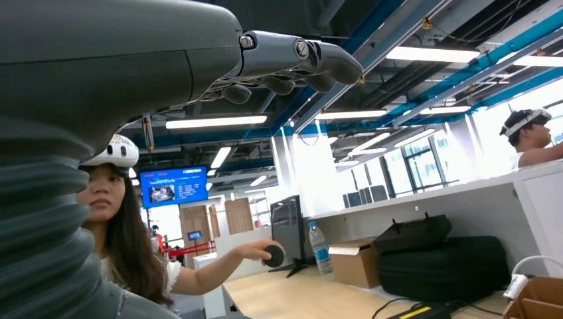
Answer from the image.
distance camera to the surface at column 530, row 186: 0.471 metres
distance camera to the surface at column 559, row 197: 0.483 metres
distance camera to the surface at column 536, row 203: 0.468 metres
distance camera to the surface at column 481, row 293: 0.596 metres
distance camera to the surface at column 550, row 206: 0.474 metres
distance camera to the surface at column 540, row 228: 0.464 metres
